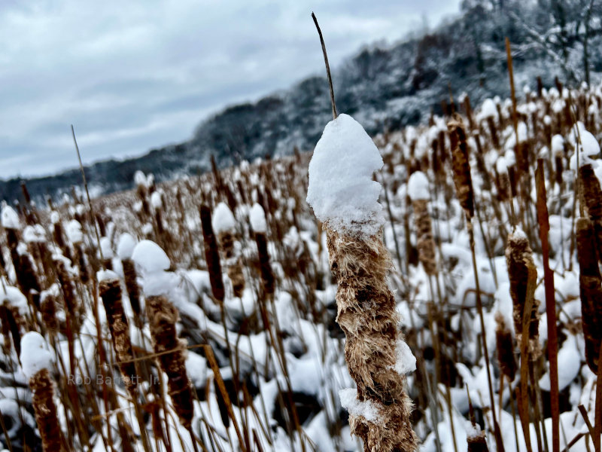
true width of the cattail at 171,357 = 2.9 centimetres
the snow cap on cattail at 346,178_width = 4.2 centimetres
width of the thin stem at 87,196 = 0.3 centimetres
the snow cap on cattail at 346,178 → the cattail at 171,357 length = 28.4 centimetres
nearer item, the snow cap on cattail at 346,178 vs the cattail at 171,357 = the snow cap on cattail
the snow cap on cattail at 346,178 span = 6.8 centimetres
the thin stem at 87,196 end-to-end length = 14.0 centimetres
